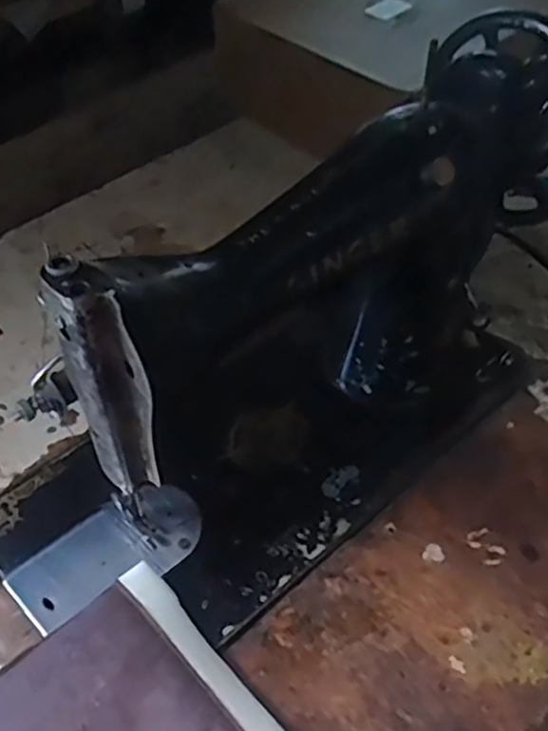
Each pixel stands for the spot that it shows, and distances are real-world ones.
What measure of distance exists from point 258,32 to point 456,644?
57.7cm

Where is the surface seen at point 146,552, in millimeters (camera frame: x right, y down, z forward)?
(-76, 112, 424)

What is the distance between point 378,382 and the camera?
502 millimetres

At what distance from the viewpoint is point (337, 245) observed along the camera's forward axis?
0.38 metres

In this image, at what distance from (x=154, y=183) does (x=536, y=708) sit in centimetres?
55.2

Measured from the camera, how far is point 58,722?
1.132ft

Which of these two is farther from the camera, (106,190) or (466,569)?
(106,190)

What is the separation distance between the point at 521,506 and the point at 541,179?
8.47 inches

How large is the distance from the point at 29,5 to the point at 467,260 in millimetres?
481

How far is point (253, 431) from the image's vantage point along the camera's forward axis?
492mm

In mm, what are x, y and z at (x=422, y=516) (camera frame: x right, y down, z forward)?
(93, 95, 443)

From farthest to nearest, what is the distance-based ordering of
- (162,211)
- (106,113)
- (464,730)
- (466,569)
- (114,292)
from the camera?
(106,113)
(162,211)
(466,569)
(464,730)
(114,292)

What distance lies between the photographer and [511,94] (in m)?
0.43

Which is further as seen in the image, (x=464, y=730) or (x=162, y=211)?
(x=162, y=211)

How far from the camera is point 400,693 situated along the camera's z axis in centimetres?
36.6

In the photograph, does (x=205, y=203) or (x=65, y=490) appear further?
(x=205, y=203)

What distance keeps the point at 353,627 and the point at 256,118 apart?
22.16 inches

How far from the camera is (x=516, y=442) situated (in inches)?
18.96

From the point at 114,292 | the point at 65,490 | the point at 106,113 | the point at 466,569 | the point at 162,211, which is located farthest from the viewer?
the point at 106,113

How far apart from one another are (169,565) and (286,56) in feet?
1.63

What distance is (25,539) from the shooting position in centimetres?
43.5

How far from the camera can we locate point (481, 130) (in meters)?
0.43

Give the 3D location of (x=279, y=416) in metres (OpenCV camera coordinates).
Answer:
(0.004, 0.036, 0.497)
